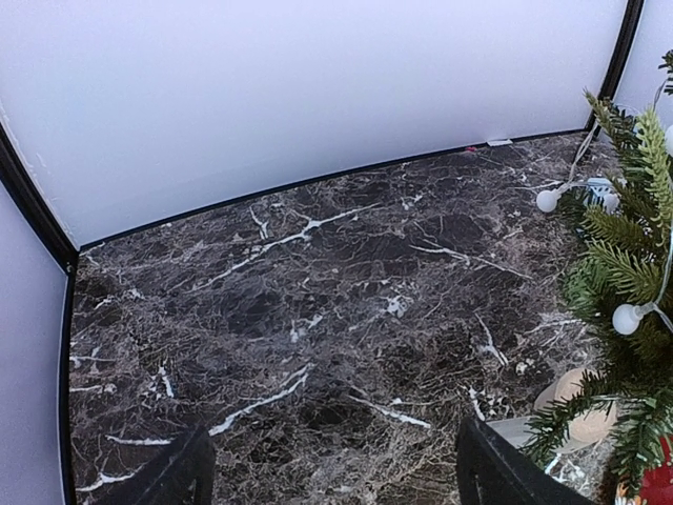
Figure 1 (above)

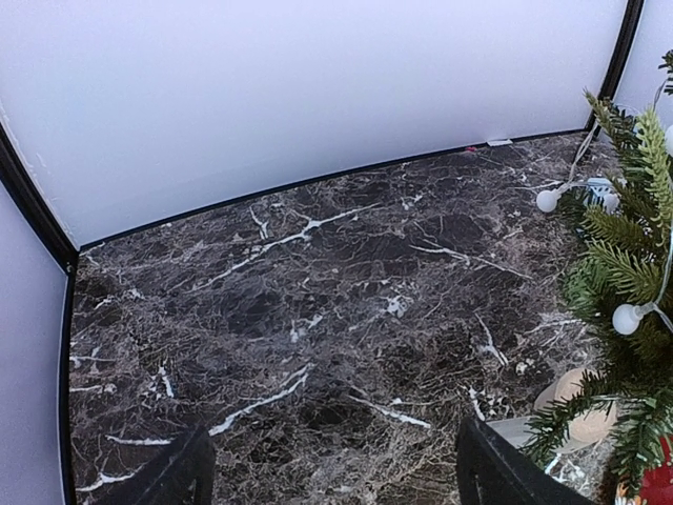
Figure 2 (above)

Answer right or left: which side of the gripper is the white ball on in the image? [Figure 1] Right
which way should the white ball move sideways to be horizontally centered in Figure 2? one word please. Left
